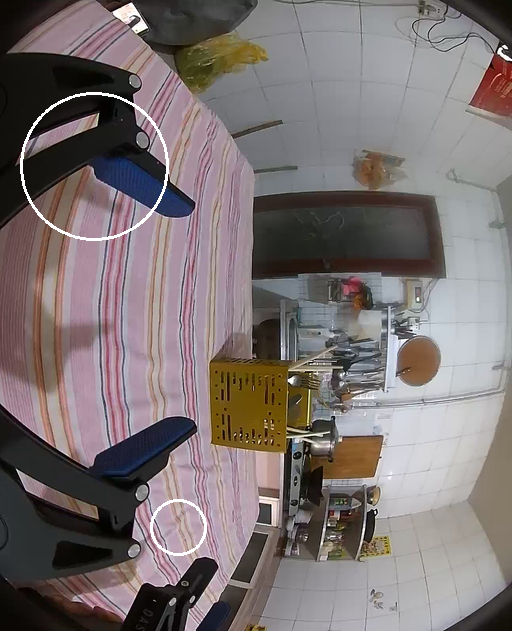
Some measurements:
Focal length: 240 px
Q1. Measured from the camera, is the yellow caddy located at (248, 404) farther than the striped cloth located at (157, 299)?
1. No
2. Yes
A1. 2.

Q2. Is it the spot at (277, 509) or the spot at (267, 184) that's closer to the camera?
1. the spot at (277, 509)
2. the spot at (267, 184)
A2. 1.

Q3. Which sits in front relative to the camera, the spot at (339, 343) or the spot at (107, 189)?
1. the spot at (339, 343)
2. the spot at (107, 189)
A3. 2.

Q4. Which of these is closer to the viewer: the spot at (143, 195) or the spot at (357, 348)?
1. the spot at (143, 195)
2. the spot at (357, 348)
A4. 1.

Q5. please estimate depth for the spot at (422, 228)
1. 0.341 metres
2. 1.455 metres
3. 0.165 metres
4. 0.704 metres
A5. 2.

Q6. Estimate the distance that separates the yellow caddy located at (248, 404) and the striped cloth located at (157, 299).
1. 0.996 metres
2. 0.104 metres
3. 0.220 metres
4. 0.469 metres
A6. 3.

